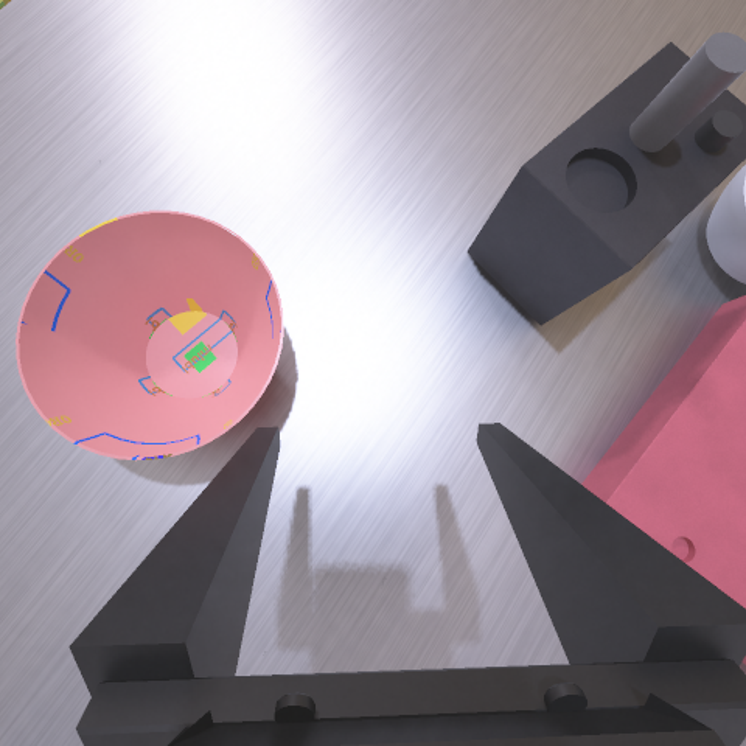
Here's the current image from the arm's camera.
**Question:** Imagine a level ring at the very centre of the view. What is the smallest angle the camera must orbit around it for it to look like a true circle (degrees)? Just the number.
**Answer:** 12

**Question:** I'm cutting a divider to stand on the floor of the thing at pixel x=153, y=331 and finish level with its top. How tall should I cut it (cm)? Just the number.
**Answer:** 4.7

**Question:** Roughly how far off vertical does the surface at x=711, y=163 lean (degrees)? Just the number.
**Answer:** 90

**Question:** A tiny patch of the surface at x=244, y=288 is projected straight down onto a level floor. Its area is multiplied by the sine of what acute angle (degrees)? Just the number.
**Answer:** 33

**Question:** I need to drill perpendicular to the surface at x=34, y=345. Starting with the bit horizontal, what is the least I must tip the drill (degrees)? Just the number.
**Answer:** 26

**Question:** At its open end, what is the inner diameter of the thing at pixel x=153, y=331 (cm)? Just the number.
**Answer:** 11.0

